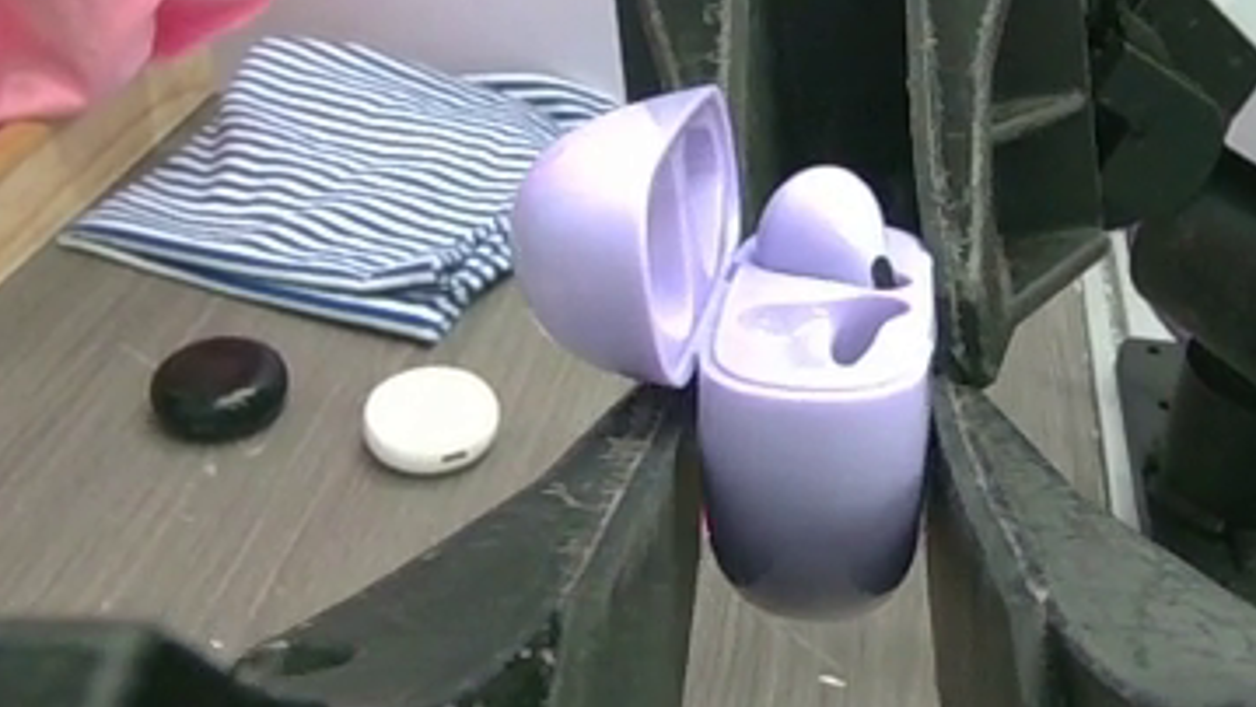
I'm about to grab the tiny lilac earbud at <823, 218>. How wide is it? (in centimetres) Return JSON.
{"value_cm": 1.2}
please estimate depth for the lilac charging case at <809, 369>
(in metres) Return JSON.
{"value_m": 0.122}
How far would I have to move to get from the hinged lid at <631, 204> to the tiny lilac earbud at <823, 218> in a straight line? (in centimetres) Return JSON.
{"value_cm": 2.4}
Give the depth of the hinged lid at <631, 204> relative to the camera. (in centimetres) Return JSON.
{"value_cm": 11.7}
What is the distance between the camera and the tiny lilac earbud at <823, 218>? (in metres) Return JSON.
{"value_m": 0.135}
